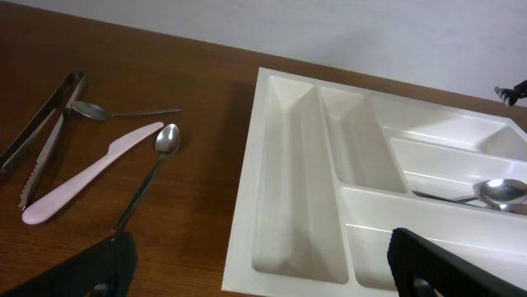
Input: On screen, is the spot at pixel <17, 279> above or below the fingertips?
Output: below
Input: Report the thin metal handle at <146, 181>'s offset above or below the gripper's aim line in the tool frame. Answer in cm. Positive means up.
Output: -8.1
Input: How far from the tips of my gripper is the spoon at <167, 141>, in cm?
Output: 24.3
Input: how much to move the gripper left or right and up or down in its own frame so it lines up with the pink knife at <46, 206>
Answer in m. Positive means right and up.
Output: -0.190, -0.075
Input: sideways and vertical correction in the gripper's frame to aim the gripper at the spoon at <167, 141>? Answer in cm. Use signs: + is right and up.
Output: -11.1, -5.5
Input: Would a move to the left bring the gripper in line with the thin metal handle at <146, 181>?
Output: yes
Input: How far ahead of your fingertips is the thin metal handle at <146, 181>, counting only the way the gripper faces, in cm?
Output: 16.4
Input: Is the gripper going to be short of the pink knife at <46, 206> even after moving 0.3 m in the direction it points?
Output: no
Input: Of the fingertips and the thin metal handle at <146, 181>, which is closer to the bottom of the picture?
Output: the fingertips
